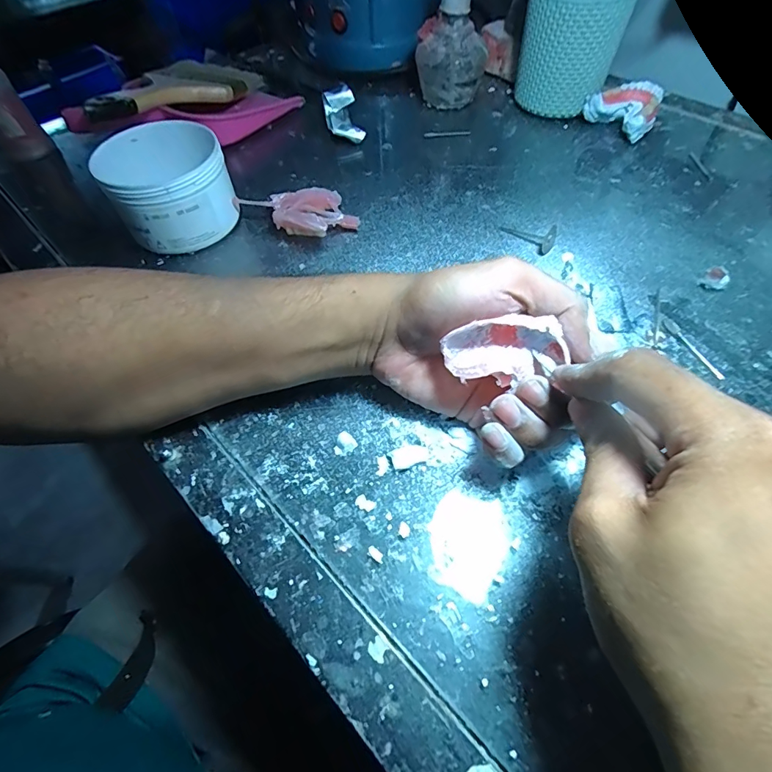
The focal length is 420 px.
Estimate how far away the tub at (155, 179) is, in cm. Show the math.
Edges: (142, 124), (194, 252)
Actual size: about 11.2 cm
Apparent size = sqrt((194 - 142)^2 + (252 - 124)^2) = 138 px
Distance = focal length * actual size / apparent size = 420 * 11.2 / 138 = 34.1 cm
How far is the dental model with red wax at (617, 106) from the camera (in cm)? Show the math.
Edges: (588, 97), (651, 129)
Actual size: about 7.0 cm
Apparent size = sqrt((651 - 588)^2 + (129 - 97)^2) = 71 px
Distance = focal length * actual size / apparent size = 420 * 7.0 / 71 = 41.4 cm
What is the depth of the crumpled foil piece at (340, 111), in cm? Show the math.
Edges: (340, 85), (358, 144)
Actual size: about 6.3 cm
Apparent size = sqrt((358 - 340)^2 + (144 - 85)^2) = 62 px
Distance = focal length * actual size / apparent size = 420 * 6.3 / 62 = 42.7 cm
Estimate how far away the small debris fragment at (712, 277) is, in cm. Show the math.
Edges: (698, 279), (730, 279)
Actual size: about 2.3 cm
Apparent size = 730 - 698 = 32 px
Distance = focal length * actual size / apparent size = 420 * 2.3 / 32 = 30.2 cm
